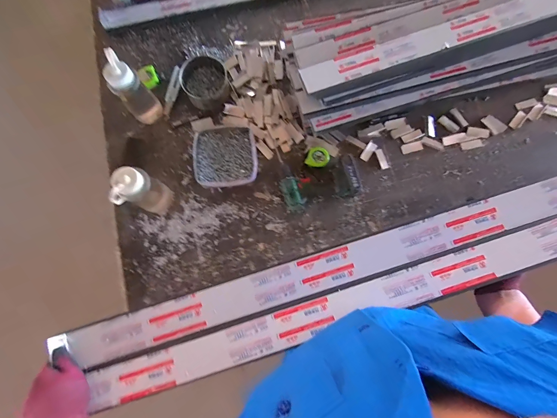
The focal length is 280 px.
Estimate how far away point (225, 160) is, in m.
0.842
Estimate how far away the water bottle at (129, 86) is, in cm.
85.1
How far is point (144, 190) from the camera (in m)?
0.744
